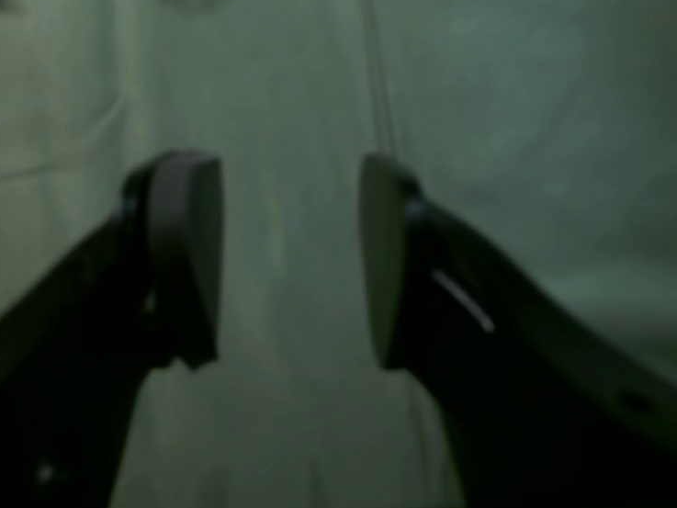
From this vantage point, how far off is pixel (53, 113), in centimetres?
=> 24.1 centimetres
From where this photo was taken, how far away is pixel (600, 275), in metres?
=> 0.213 metres
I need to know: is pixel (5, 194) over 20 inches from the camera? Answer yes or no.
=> No
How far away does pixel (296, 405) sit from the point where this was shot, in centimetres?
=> 20.9 centimetres
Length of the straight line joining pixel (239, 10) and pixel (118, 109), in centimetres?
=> 7.9 centimetres
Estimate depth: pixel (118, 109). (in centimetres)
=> 24.0 centimetres
